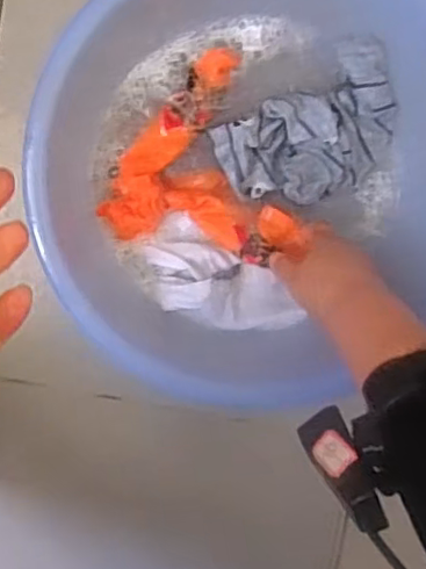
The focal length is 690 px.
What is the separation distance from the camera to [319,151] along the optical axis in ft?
2.022

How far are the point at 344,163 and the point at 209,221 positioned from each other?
12.5 centimetres

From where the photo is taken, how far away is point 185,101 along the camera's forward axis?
60.8cm

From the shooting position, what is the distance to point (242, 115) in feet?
2.037

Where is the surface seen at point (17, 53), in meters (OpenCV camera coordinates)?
(-0.180, -0.214, 0.608)

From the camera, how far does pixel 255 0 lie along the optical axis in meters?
0.599

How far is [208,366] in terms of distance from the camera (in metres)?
0.735

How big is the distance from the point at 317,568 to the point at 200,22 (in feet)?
1.748

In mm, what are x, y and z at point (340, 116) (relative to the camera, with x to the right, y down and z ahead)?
(105, -145, 615)

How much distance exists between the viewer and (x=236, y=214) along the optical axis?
24.99 inches

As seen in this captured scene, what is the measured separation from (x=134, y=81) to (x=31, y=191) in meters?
0.152

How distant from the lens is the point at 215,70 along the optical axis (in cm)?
61.0

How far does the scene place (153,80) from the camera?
1.973 ft

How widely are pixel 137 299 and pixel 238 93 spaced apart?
0.668ft

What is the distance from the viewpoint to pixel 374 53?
0.594 metres

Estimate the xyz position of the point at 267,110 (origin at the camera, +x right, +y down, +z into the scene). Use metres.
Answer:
(0.044, -0.152, 0.615)

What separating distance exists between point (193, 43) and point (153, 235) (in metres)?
0.173
